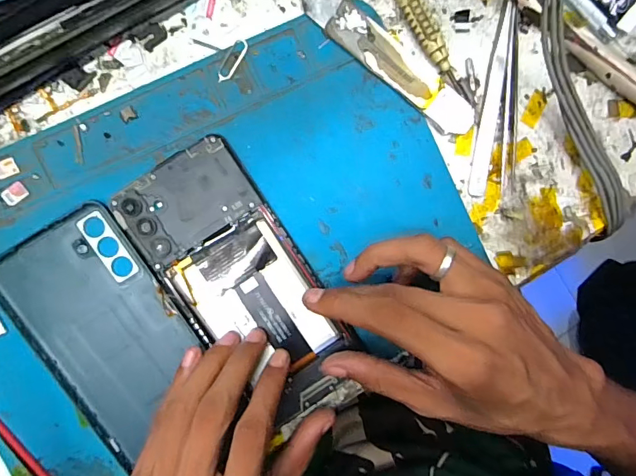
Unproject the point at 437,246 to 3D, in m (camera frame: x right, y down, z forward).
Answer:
(0.058, 0.004, 0.209)

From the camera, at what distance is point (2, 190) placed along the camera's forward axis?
0.251 m

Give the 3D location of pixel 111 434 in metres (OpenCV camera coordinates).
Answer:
(-0.117, 0.113, 0.255)

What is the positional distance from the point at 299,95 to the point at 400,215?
90 millimetres

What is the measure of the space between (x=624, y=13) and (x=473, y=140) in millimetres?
115

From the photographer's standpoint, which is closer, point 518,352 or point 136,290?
point 518,352

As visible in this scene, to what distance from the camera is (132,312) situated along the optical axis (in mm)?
255

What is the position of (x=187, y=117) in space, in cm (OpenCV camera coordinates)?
(-7.1, -6.6, 25.1)

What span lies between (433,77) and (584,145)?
3.77 inches

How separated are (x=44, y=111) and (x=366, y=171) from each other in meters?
0.179

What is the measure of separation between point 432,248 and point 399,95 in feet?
0.322

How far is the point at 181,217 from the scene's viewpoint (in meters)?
0.247

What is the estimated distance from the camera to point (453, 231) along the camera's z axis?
258 millimetres

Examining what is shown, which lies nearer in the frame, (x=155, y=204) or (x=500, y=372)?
(x=500, y=372)

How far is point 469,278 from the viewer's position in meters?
0.209

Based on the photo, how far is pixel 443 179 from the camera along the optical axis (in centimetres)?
25.7

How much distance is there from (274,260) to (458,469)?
0.230 meters

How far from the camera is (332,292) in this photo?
20.5 cm

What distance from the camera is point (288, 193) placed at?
0.255 metres

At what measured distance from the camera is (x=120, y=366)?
256 mm

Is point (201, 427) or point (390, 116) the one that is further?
point (390, 116)
